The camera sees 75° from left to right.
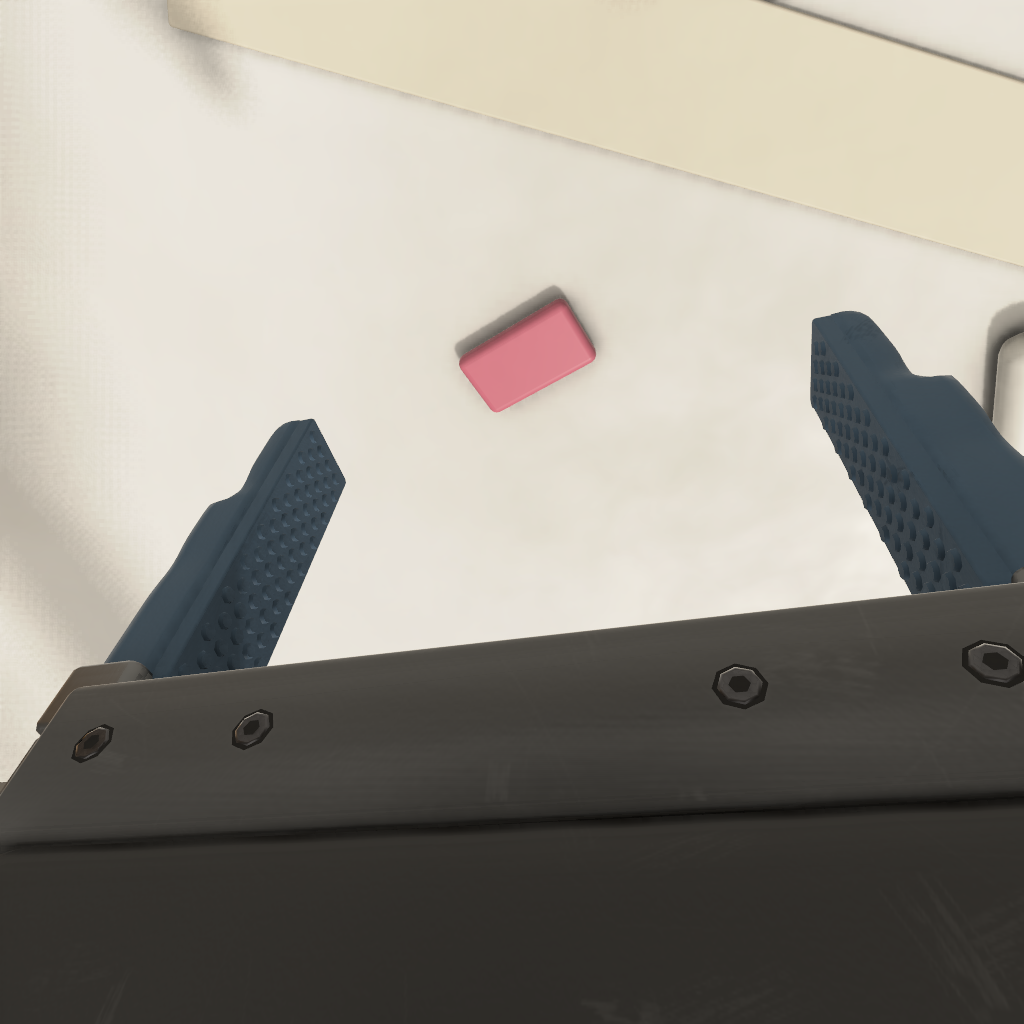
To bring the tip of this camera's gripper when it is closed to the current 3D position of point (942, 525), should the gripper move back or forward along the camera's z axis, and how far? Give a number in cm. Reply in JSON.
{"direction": "back", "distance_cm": 6.6}

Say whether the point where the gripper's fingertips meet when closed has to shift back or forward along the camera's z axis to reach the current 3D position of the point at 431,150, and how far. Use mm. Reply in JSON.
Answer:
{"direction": "forward", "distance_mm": 56}

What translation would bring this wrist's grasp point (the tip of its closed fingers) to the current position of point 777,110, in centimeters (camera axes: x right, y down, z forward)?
(6.8, -9.3, 4.0)

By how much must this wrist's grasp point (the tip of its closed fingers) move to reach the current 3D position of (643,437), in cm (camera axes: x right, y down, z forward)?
(4.4, -0.6, 11.6)

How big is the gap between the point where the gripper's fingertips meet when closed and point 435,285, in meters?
0.106

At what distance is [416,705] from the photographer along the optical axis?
6.8 cm

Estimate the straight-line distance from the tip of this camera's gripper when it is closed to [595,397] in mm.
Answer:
110

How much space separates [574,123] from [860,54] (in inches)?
3.13

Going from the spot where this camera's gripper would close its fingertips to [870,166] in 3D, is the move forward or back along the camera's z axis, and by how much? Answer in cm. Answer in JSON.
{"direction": "forward", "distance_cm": 4.8}

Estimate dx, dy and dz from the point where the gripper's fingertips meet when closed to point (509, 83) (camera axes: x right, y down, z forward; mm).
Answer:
(-10, -101, 41)

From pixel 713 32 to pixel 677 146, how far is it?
28mm

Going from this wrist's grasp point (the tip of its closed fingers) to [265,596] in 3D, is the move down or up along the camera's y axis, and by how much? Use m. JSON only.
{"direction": "down", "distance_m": 0.040}

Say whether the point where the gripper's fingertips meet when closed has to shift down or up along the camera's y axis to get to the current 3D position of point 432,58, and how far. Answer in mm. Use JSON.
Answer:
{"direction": "up", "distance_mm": 106}

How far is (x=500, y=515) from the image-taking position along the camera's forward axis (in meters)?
0.298

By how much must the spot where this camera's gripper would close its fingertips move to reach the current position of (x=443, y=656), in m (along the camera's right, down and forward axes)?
(-0.017, 0.039, -0.080)

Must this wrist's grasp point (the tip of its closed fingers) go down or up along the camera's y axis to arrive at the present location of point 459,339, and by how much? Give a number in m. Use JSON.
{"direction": "up", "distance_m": 0.040}

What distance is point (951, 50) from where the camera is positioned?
0.604ft

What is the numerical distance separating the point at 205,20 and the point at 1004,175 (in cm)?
23.7

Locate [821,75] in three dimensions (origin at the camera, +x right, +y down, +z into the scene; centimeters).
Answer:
(8.7, -12.3, 18.7)

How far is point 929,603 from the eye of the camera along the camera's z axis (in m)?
0.062
